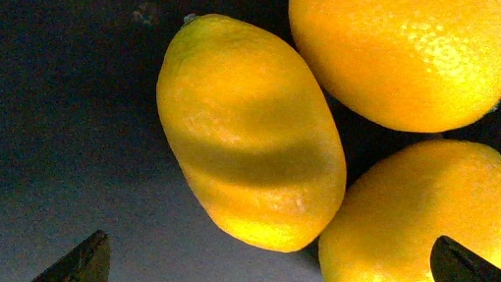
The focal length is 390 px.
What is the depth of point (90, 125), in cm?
15.5
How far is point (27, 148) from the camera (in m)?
0.153
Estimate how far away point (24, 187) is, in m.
0.153
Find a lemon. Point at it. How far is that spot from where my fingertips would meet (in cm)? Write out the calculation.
Where the fingertips would meet: at (268, 248), depth ≈ 10.0 cm
Lemon: at (252, 130), depth ≈ 11.3 cm
Forward = object depth − fingertip depth = 11.3 − 10.0 = 1.3 cm
Right of the fingertips ≈ -0.4 cm
Down from the fingertips ≈ -3.1 cm
Distance = √(forward² + right² + down²) = √(1.3² + (-0.4)² + (-3.1)²) = 3.4 cm
